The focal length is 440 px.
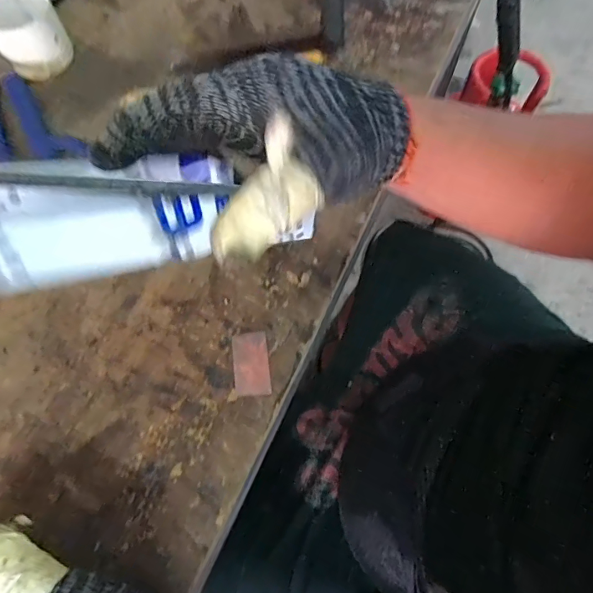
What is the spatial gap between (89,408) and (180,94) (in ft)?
0.742

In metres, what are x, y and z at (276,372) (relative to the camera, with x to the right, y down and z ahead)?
(-0.015, 0.055, 0.319)

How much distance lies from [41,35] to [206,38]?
153 millimetres

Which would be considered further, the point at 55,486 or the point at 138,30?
the point at 138,30

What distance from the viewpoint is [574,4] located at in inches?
58.92

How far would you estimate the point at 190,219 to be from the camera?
186 mm

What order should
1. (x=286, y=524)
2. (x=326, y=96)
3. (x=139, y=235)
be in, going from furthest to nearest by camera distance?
(x=286, y=524) > (x=326, y=96) > (x=139, y=235)

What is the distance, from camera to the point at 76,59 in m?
0.442

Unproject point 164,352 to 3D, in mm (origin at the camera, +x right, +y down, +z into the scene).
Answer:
(-98, 41, 326)

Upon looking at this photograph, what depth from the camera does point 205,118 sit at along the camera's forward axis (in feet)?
0.665

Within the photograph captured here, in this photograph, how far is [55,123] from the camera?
0.407 meters

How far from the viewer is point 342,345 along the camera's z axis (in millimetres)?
542

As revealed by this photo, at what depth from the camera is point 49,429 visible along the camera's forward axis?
304mm

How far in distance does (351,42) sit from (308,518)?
1.530 ft

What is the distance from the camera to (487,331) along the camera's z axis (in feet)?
1.433

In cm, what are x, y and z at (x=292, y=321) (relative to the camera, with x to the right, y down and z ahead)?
(-0.3, 1.9, 33.4)

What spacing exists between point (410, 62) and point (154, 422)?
0.400m

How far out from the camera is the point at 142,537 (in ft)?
0.908

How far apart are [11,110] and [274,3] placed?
11.27 inches

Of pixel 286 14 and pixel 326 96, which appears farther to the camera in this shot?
pixel 286 14

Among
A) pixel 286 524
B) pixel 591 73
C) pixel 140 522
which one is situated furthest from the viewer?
pixel 591 73

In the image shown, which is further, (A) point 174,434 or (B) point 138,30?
(B) point 138,30

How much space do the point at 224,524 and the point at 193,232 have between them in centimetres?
19.7
